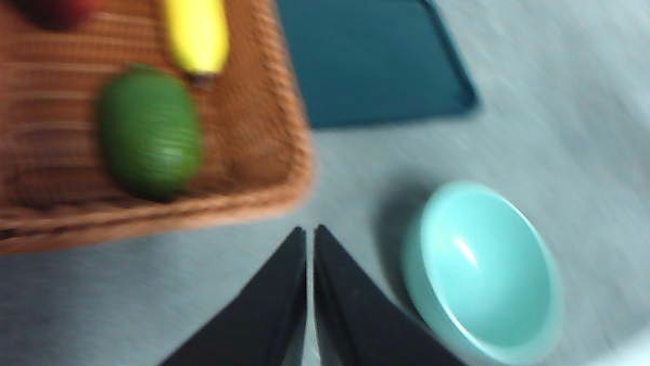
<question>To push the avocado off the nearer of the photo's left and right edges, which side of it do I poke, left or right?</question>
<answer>right</answer>
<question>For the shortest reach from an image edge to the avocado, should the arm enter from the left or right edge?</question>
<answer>left</answer>
